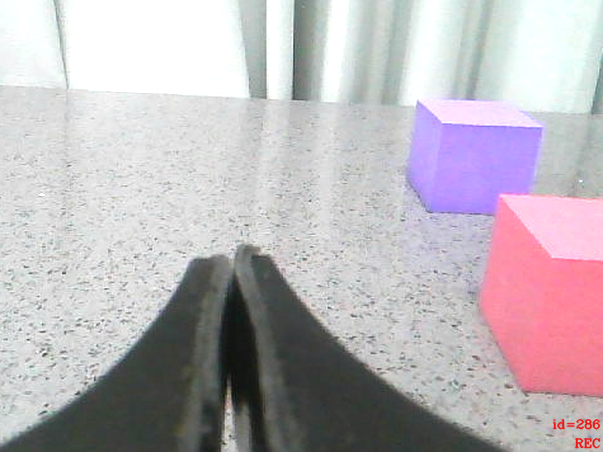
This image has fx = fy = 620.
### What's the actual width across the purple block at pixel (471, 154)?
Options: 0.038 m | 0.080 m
0.080 m

